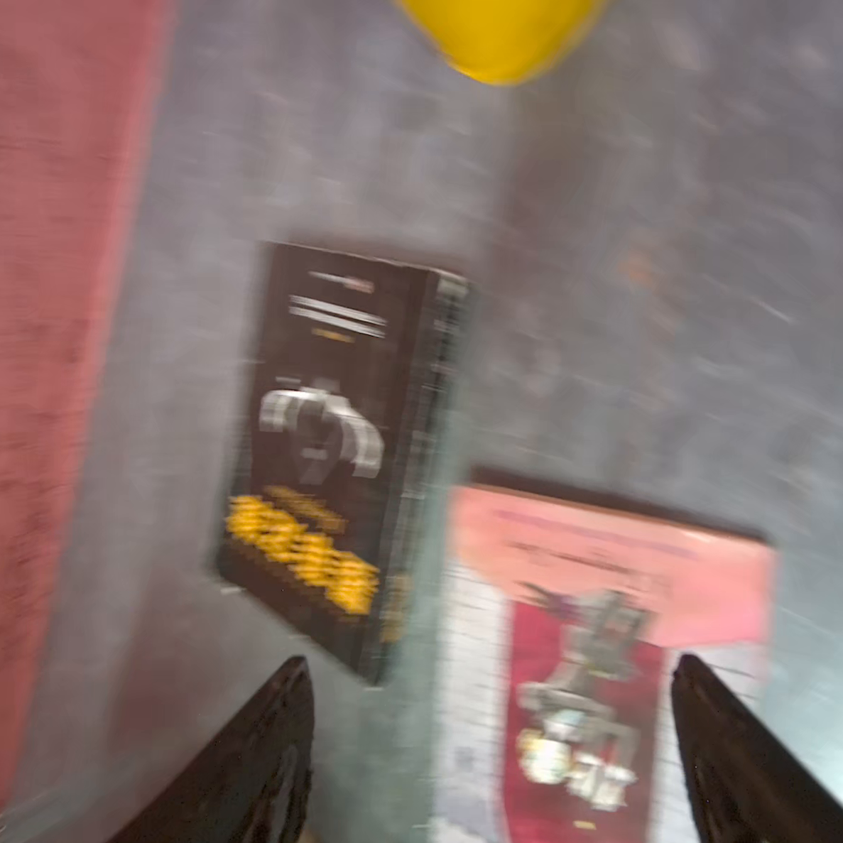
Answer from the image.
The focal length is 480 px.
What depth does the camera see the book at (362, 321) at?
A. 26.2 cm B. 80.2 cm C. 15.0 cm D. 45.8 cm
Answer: A
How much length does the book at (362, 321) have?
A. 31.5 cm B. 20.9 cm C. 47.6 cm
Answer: B
